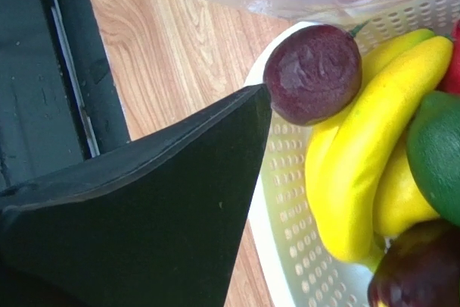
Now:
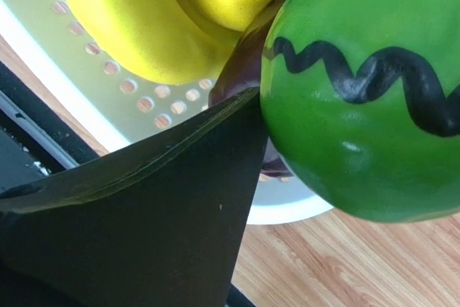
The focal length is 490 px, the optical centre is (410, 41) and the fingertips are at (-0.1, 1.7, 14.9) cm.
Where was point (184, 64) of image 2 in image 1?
[360, 251]
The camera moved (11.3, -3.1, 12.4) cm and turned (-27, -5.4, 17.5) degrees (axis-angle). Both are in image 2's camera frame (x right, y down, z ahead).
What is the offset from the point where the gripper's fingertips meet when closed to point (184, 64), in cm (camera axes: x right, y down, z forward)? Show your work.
In image 1: (360, 251)
Lens distortion: small
Corrected for the turn = (360, 251) rotated by (27, 5.4, -17.5) degrees = (435, 9)
Disparity in x = 435 − 184 = 251 px
Pixels from centre = 435 − 410 = 25 px
Depth = (focal length × move right − pixels from centre × move ahead) ÷ disparity = (490 × 11.3 − 25 × 12.4) ÷ 251 = (5537 − 310) ÷ 251 = 5227 ÷ 251 = 20.8 cm
Right of the camera = (x − centre x) × depth ÷ focal length = (184 − 410) × 20.8 ÷ 490 = -9.6 cm
Down from the camera = (y − centre y) × depth ÷ focal length = (64 − 41) × 20.8 ÷ 490 = 1.0 cm
Offset = (right, down, depth) − fingertips = (-9.6, 1.0, 20.8) − (-0.1, 1.7, 14.9) = (-9.5, -0.7, 5.9) cm
Is that point where the fingertips would close? no
